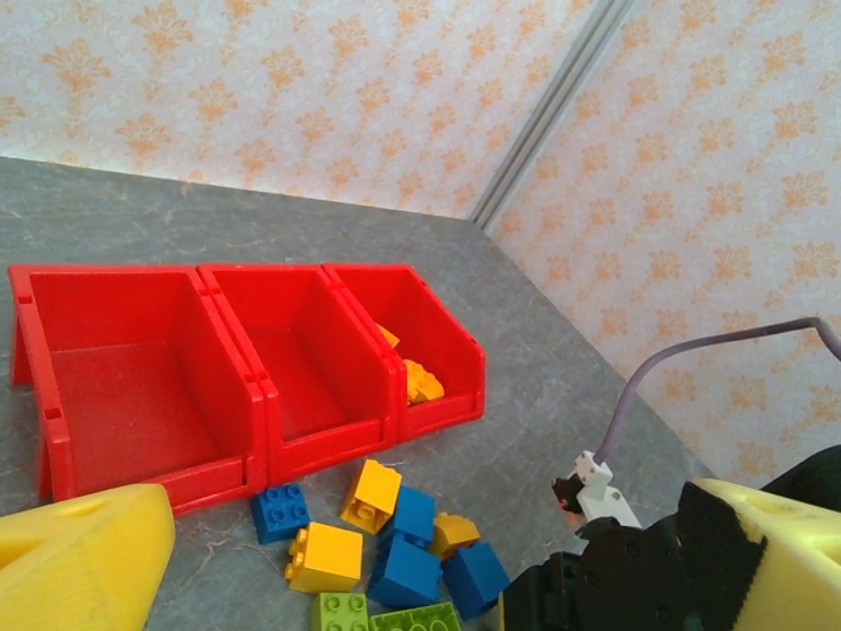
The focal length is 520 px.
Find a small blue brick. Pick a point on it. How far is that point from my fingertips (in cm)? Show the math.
Where the fingertips would meet: pixel (420, 508), depth ≈ 9.4 cm
Small blue brick: pixel (279, 509), depth ≈ 35.2 cm
Ahead = object depth - fingertip depth = 35.2 - 9.4 = 25.8 cm
Right of the fingertips ≈ -9.3 cm
Down from the fingertips ≈ 9.7 cm
Straight-line distance = √(ahead² + right² + down²) = √(25.8² + (-9.3)² + 9.7²) = 29.1 cm
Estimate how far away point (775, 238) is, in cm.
70.3
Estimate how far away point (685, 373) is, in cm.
79.6
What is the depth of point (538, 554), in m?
0.458
